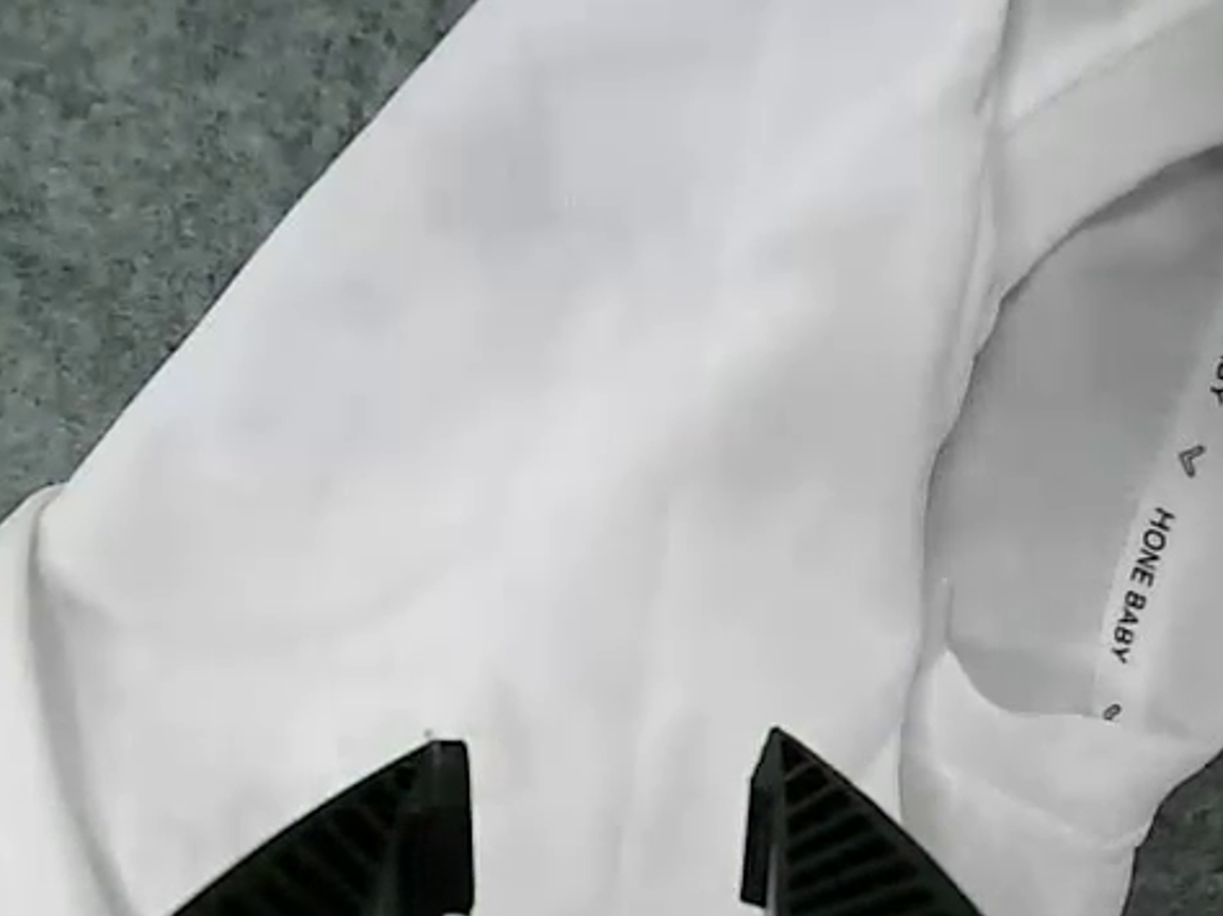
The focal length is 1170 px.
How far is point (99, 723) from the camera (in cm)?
22.6
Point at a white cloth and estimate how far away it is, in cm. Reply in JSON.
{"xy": [535, 458], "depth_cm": 20.6}
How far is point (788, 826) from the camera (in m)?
0.11
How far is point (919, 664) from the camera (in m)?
0.22
